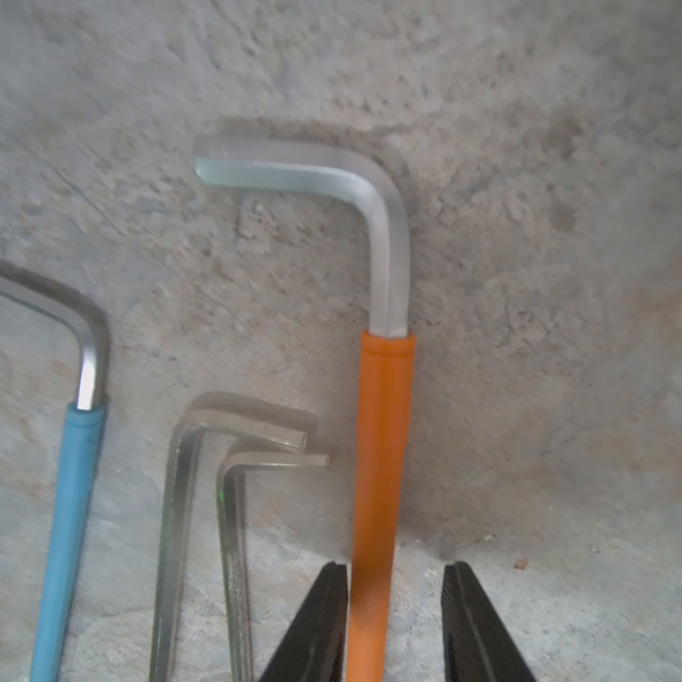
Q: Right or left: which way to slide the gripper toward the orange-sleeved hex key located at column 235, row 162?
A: Left!
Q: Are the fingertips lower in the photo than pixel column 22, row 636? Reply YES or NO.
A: NO.
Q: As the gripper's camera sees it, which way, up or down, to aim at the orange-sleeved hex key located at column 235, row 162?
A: Up.
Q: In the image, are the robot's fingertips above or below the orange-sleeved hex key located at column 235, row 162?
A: Below.
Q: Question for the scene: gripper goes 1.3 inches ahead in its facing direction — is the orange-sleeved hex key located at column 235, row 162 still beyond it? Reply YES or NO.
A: NO
